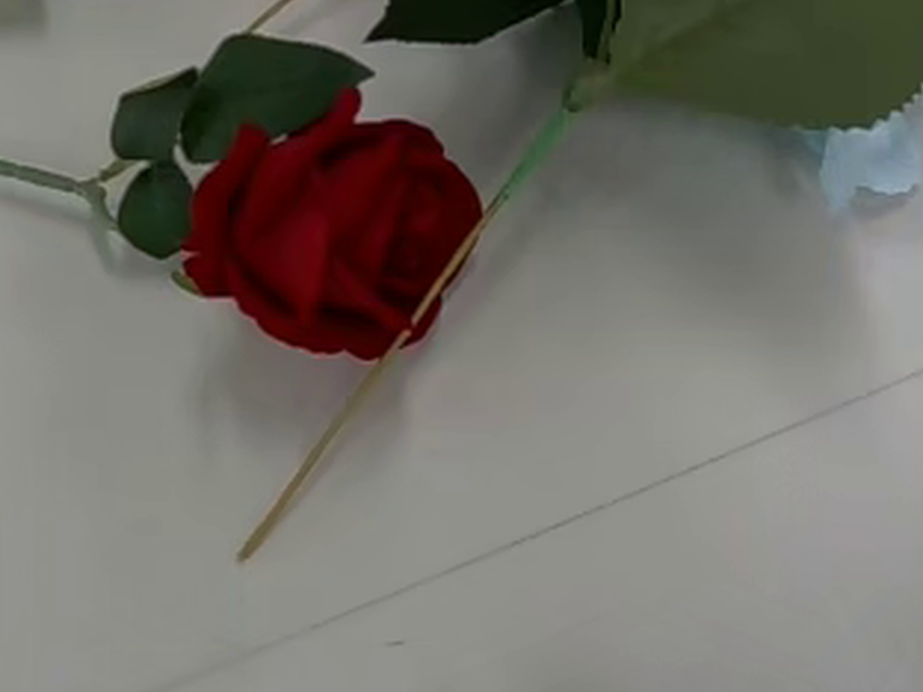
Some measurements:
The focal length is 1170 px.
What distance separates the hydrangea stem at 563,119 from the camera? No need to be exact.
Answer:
36 cm
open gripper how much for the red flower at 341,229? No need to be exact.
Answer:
7 cm
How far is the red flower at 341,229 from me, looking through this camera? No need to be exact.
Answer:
32 cm
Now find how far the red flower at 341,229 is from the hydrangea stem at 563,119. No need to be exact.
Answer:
9 cm
